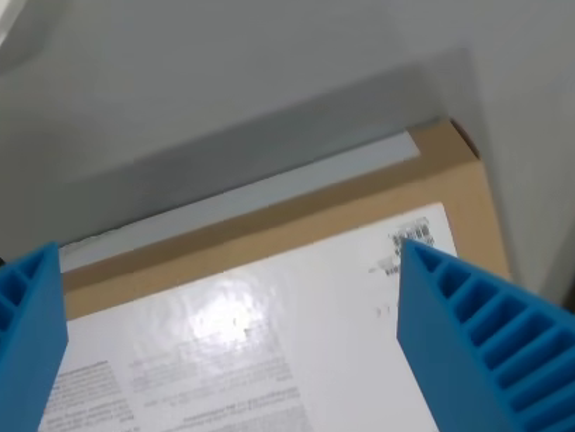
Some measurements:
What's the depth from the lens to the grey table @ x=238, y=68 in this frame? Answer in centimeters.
Approximately 40.8 cm.
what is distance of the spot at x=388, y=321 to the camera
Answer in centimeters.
It's 39.4 cm away.
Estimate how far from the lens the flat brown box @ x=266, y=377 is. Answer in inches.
I'd estimate 15.8 in.
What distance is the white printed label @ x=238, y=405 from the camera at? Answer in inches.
The depth is 16.0 in.
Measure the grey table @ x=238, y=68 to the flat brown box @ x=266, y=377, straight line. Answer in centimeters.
It's about 14.8 cm.
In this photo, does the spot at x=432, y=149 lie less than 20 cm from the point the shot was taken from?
No.
